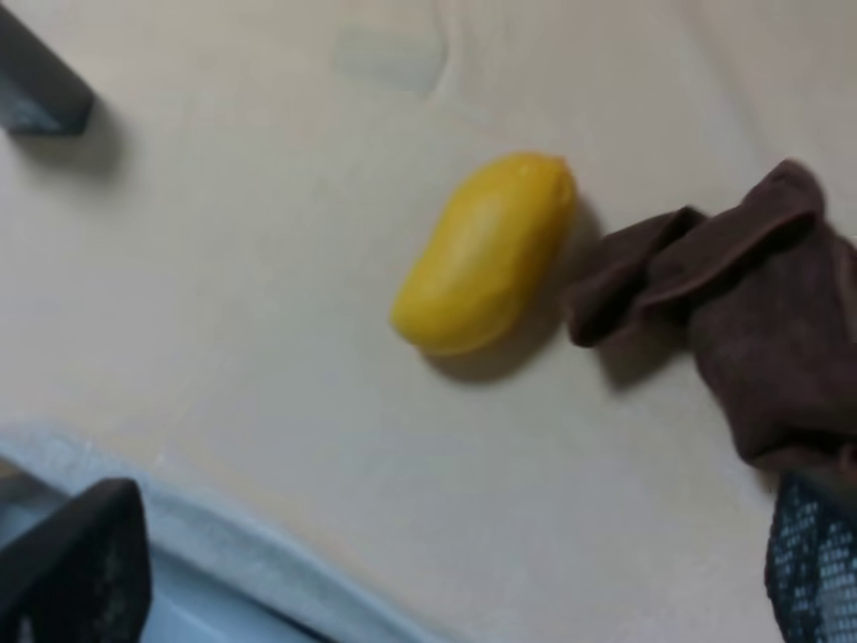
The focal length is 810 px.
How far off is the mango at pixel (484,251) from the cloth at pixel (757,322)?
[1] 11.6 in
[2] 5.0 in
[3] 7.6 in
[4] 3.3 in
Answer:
2
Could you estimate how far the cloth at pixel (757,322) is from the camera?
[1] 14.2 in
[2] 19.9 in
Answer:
1
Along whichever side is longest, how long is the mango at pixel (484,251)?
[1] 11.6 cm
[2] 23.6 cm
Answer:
1
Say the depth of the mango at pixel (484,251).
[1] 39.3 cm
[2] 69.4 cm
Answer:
1
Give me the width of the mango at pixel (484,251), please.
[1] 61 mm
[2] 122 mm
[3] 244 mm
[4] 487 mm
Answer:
1
